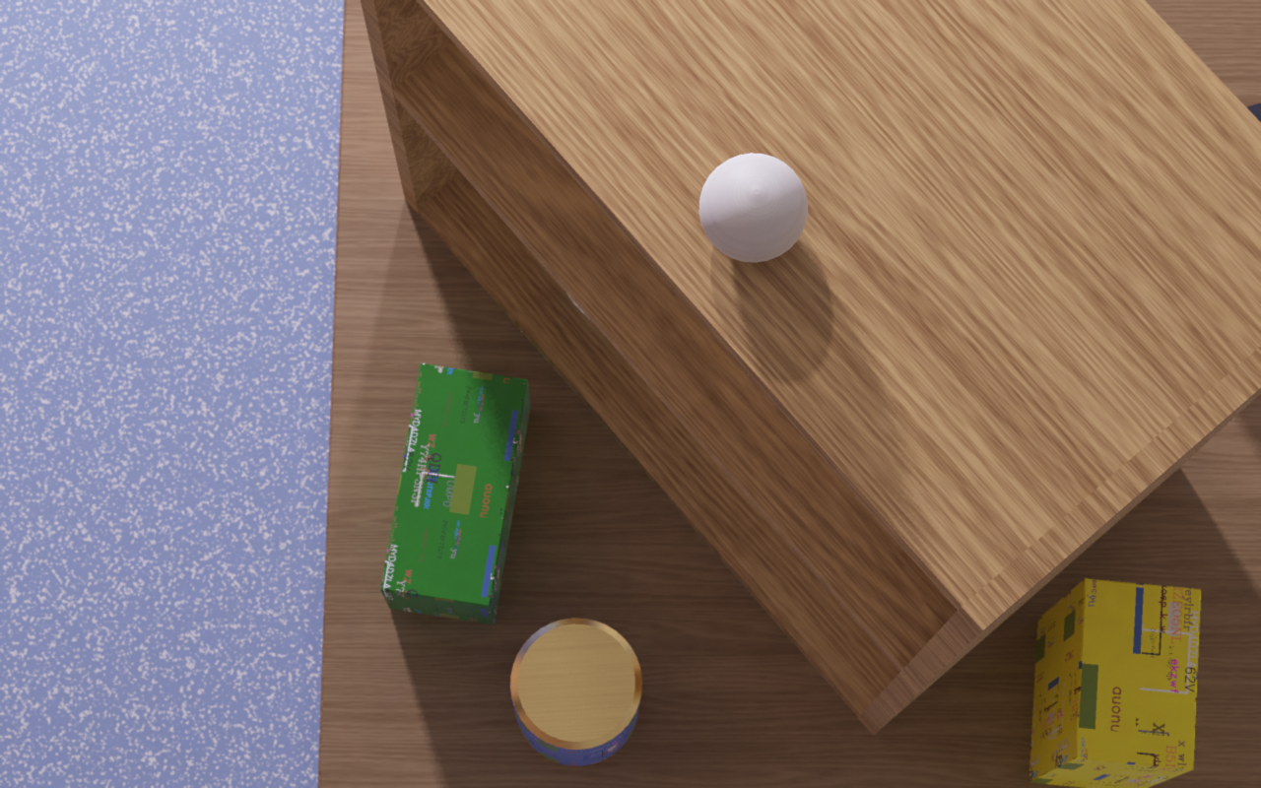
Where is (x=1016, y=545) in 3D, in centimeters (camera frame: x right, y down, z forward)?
(16.9, 6.6, 116.6)

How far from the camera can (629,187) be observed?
3.937 feet

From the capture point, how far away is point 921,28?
1.219 m

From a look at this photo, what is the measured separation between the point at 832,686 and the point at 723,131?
0.497m

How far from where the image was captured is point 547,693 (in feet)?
4.893

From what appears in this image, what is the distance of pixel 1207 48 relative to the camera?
5.580 feet

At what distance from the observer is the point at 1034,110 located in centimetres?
121.1

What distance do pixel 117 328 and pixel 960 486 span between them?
1.269 metres

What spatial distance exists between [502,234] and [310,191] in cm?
70.6

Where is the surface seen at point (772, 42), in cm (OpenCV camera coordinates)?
(6.5, -16.0, 121.7)

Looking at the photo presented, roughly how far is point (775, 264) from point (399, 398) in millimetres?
497

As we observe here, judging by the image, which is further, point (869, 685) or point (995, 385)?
point (869, 685)

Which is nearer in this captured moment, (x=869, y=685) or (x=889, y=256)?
(x=889, y=256)

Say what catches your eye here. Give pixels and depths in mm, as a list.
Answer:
- box (456, 493): 1552 mm
- ball (753, 208): 1150 mm

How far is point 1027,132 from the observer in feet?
3.966

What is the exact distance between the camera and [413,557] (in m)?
1.543

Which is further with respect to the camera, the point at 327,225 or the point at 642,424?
the point at 327,225

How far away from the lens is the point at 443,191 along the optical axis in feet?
5.435
